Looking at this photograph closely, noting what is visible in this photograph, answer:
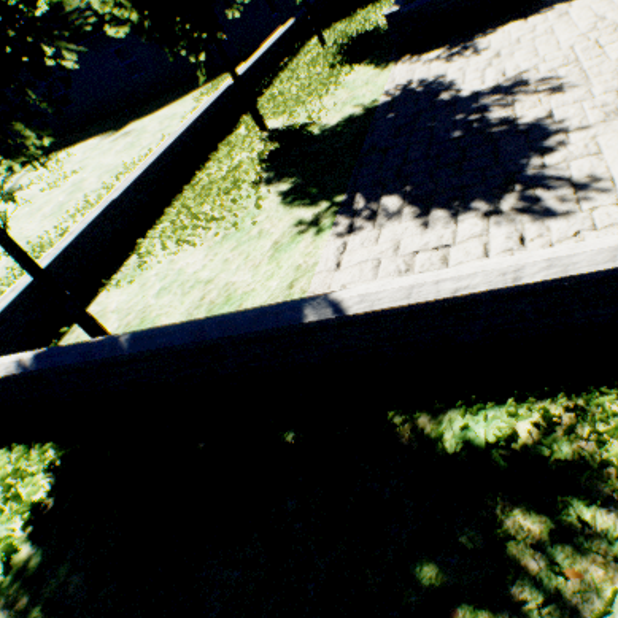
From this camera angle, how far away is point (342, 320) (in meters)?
4.40

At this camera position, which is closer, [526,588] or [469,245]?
[526,588]

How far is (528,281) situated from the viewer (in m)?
3.62

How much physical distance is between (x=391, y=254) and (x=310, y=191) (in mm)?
2943

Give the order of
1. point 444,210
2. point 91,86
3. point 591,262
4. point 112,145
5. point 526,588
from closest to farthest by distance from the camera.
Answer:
point 526,588 → point 591,262 → point 444,210 → point 112,145 → point 91,86

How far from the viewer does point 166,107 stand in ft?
69.2

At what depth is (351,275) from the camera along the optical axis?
6114 millimetres

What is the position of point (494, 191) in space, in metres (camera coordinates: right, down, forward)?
(2.32, -1.48, 6.01)

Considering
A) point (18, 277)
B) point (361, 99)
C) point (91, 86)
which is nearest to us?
point (361, 99)

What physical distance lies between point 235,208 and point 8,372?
4.34 meters

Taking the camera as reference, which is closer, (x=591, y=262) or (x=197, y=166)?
(x=591, y=262)

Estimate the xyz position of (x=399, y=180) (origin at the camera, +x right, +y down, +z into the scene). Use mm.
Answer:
(1369, -1944, 7340)

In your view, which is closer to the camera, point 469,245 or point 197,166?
point 469,245

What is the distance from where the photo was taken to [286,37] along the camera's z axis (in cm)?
1848

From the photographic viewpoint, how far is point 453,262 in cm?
540

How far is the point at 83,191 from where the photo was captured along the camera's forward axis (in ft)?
51.6

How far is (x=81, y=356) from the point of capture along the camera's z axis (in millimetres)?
5921

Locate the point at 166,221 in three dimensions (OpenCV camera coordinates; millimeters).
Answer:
(-2807, -1803, 10400)

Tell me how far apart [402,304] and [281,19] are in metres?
23.5

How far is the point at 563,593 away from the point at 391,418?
175cm

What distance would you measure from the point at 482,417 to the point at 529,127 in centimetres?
478

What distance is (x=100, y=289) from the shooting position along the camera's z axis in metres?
9.17

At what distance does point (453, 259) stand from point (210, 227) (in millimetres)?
5069
